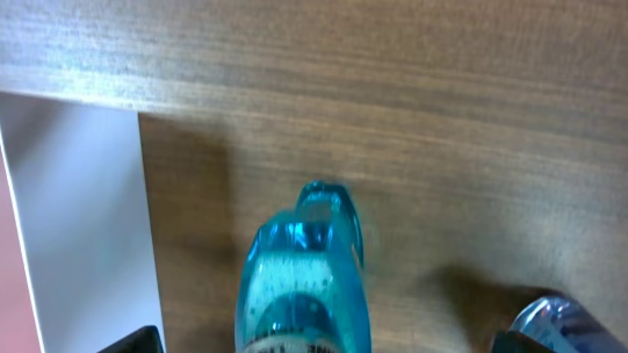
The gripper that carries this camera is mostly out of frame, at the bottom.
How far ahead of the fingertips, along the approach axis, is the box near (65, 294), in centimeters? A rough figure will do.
About 6 centimeters, forward only.
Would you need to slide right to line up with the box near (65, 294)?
nope
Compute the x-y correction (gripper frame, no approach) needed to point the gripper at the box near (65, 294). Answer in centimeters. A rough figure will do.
It's 12 centimeters to the left and 3 centimeters down.
